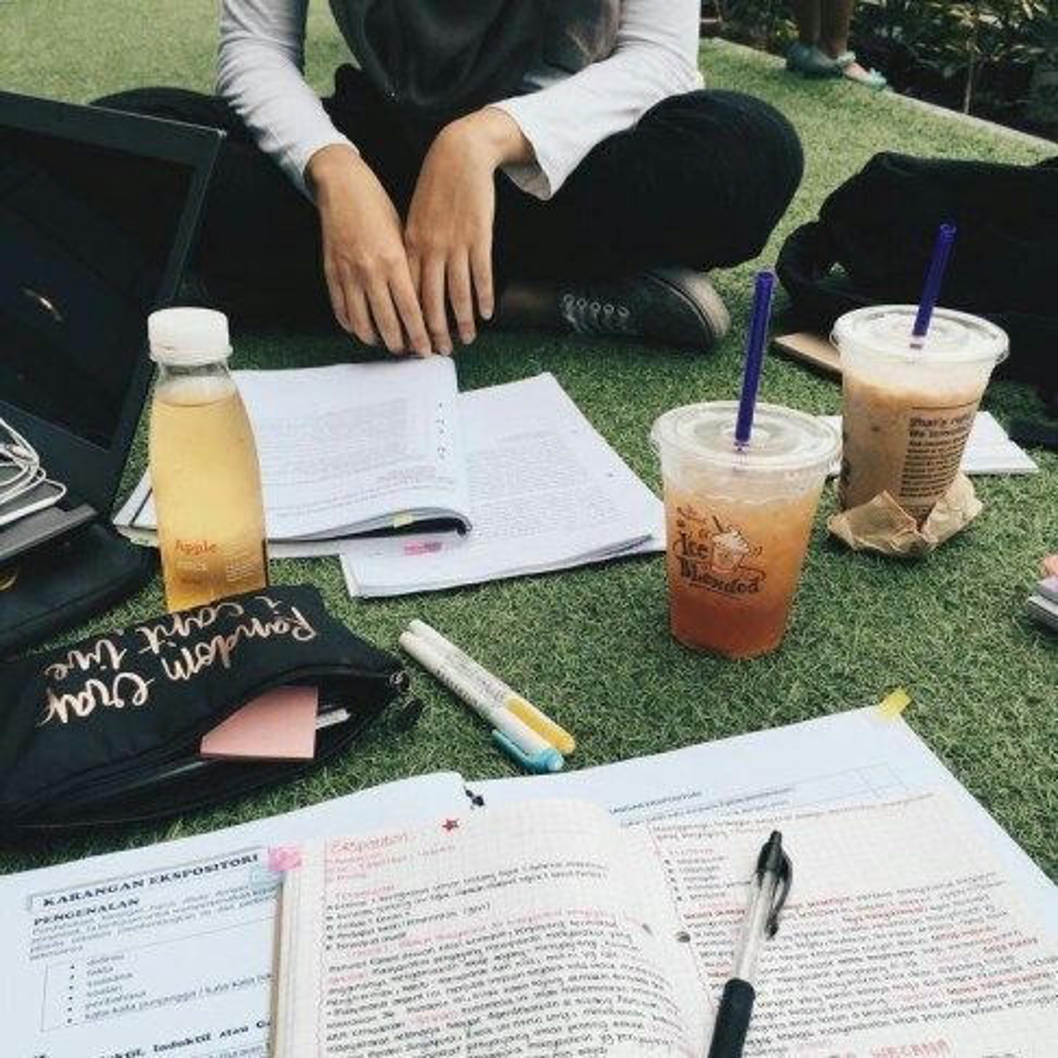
How long would the clear plastic cup at column 739, row 521 be if I held it up to a ruler in meters?

About 0.139m

How long is the plastic bottle of juice at column 203, row 464 from one end to the other in meters?

About 0.157m

Which is farther from the spot the photo was taken from, the open notebook at column 429, row 475 or the blue straw at column 754, row 353?

The open notebook

open gripper how much for the blue straw at column 754, row 353 in meters?

About 0.008m

Would a 0.038m slot accommodate the clear plastic cup at column 739, row 521 widthwise?

No

